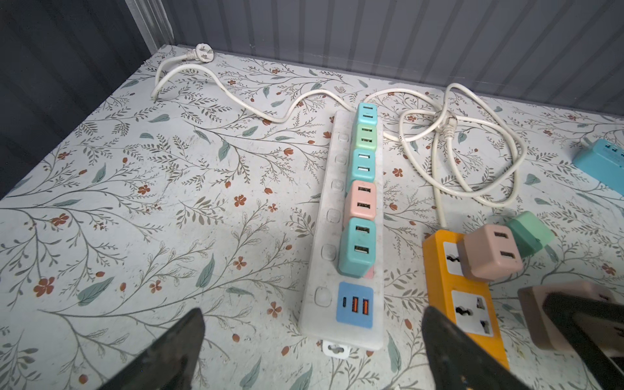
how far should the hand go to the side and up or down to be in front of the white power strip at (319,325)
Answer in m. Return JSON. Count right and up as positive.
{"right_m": 0.007, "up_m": -0.100}
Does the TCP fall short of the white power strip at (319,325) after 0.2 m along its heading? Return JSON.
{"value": false}
